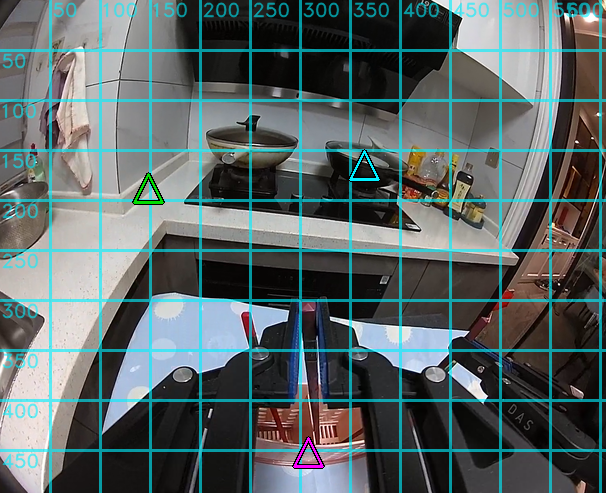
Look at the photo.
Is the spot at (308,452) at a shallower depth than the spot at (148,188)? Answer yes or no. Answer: yes
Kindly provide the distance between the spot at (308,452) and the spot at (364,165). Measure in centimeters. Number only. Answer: 77.5
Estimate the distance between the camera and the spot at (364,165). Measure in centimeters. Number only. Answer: 76.9
